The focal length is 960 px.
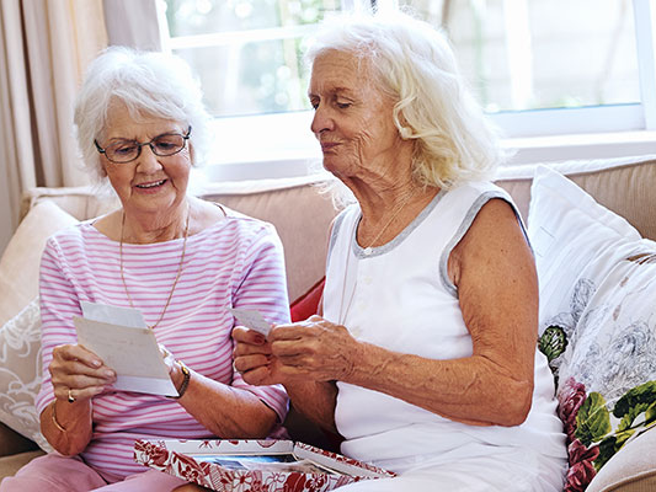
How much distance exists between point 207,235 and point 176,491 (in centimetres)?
59

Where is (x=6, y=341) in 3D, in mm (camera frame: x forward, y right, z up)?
(2164, -730, -217)

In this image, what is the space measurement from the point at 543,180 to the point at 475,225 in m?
0.46

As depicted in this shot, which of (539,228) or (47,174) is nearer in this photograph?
(539,228)

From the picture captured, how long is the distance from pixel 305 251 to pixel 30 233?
0.74 m

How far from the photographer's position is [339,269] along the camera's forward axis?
173cm

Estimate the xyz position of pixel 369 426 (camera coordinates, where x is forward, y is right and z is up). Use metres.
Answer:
(1.59, 0.07, -0.30)

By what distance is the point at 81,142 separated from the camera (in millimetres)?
1997

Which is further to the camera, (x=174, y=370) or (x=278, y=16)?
(x=278, y=16)

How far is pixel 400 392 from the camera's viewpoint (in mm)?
1458

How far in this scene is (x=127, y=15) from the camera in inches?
112

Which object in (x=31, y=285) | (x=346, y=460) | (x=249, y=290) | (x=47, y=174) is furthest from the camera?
(x=47, y=174)

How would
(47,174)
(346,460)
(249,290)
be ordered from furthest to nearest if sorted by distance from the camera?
(47,174), (249,290), (346,460)

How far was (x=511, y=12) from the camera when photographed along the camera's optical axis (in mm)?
2932

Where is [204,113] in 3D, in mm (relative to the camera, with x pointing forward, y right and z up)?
(2012, -259, 279)

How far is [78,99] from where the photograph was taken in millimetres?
1993

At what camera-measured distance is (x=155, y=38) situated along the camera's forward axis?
2.85 metres

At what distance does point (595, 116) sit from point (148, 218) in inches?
56.3

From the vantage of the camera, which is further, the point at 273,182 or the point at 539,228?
the point at 273,182

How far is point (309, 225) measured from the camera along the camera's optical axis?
7.22ft

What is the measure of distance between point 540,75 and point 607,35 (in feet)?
0.73

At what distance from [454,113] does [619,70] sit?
143 cm

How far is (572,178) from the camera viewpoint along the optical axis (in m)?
1.99
